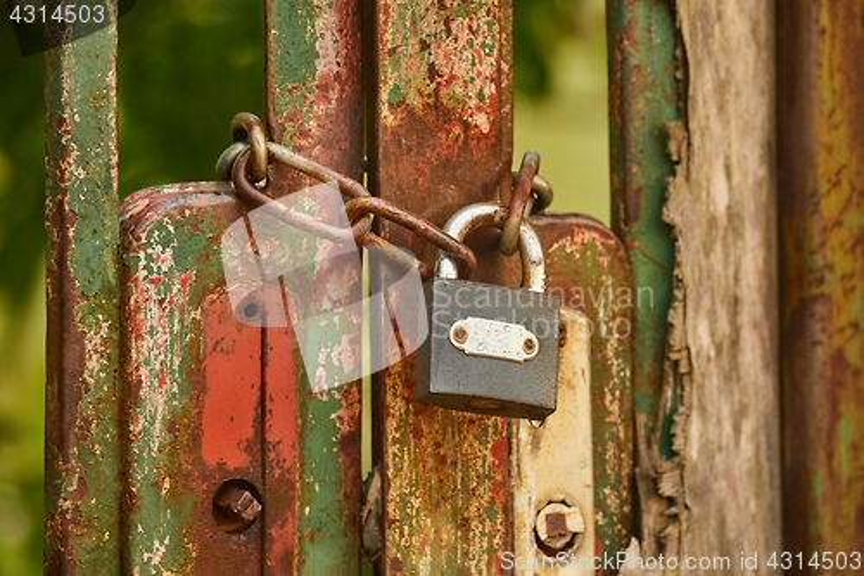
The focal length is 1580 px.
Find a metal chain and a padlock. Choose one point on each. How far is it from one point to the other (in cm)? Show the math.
Metal chain: at (362, 199), depth ≈ 63.3 cm
Padlock: at (489, 332), depth ≈ 62.9 cm
Offset across the image ≈ 7.4 cm
Depth offset = 63.3 - 62.9 = 0.4 cm
Straight-line distance = √(offset across the image² + depth offset²) = √(7.4² + 0.4²) = 7.4 cm
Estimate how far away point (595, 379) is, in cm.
71.9
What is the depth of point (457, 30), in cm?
67.6
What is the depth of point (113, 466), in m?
0.638
